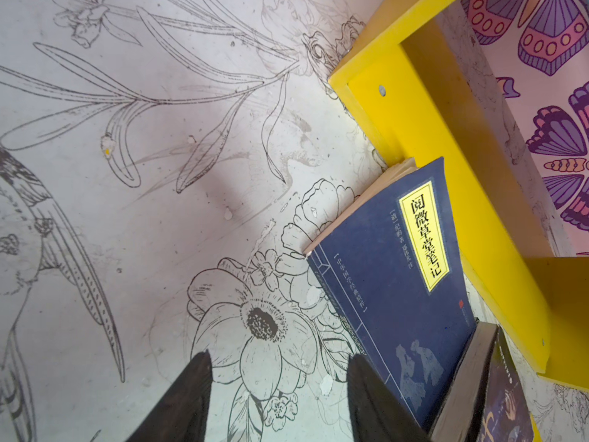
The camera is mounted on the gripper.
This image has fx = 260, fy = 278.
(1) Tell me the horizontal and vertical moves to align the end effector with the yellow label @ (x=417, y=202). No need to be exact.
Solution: right by 116 mm, then up by 5 mm
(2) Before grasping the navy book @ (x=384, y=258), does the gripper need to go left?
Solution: no
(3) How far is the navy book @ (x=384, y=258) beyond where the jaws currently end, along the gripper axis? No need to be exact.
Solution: 108 mm
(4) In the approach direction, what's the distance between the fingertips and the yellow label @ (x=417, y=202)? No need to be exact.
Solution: 133 mm
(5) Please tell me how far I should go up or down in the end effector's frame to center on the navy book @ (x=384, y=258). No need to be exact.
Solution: down by 29 mm
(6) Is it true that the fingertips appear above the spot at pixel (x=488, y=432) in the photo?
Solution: yes
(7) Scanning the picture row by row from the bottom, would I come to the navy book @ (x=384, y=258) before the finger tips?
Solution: no
